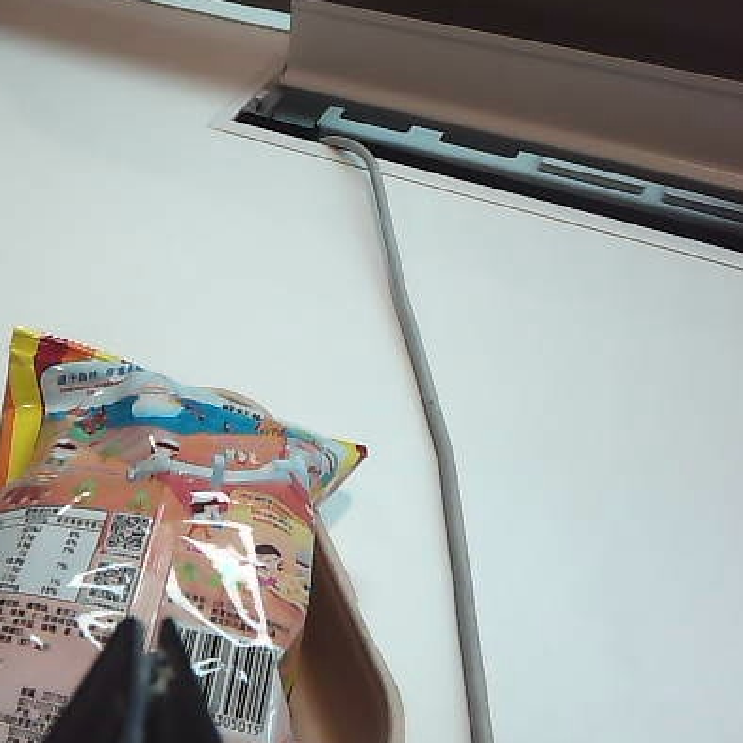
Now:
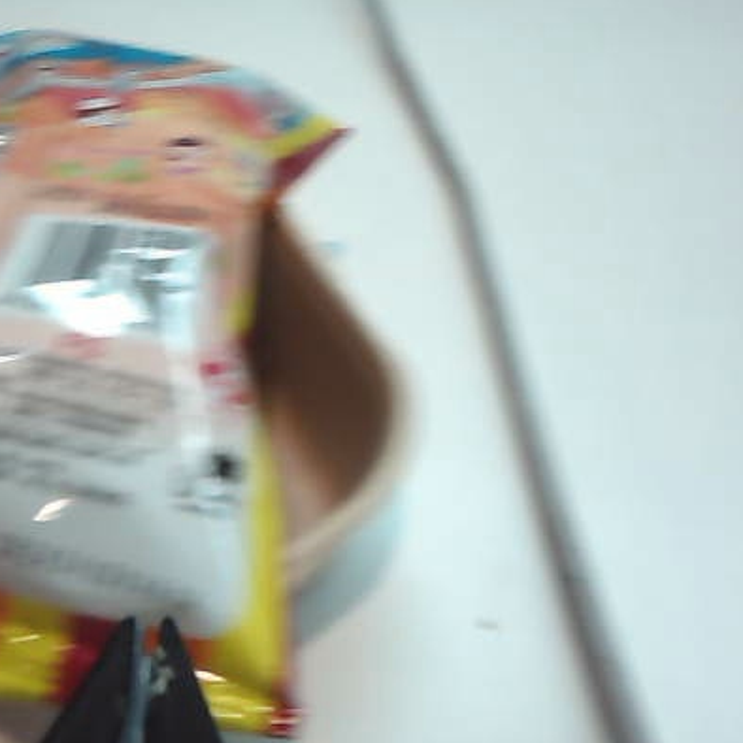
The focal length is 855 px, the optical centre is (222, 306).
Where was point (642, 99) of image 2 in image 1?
[588, 380]
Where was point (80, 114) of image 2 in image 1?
[192, 509]
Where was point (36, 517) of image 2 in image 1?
out of view
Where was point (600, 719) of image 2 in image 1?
out of view
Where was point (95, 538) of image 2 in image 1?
out of view
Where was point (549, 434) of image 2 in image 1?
[485, 705]
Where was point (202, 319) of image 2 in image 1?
[276, 713]
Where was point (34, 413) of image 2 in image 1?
out of view
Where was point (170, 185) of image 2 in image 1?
[257, 594]
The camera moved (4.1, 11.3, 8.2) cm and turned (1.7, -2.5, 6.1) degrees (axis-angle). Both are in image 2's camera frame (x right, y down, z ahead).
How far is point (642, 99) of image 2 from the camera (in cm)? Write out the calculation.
Same point in image 1: (588, 380)
Lens distortion: small
Corrected for the turn = (588, 380) rotated by (-1.7, 2.5, -6.1) degrees = (641, 365)
Disparity in y = 365 - 99 = 266 px
Pixels from centre = 365 - 306 = 59 px
Depth = (focal length * move down - pixels from centre * move ahead) / disparity = (855 * 11.3 - 59 * 8.2) / 266 = (9661.5 - 483.8) / 266 = 9177.7 / 266 = 34.5 cm
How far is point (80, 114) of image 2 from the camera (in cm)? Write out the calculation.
Same point in image 1: (192, 509)
Lens distortion: small
Corrected for the turn = (192, 509) rotated by (-1.7, 2.5, -6.1) degrees = (252, 536)
Disparity in y = 536 - 114 = 422 px
Pixels from centre = 536 - 306 = 230 px
Depth = (focal length * move down - pixels from centre * move ahead) / disparity = (855 * 11.3 - 230 * 8.2) / 422 = (9661.5 - 1886) / 422 = 7775.5 / 422 = 18.4 cm
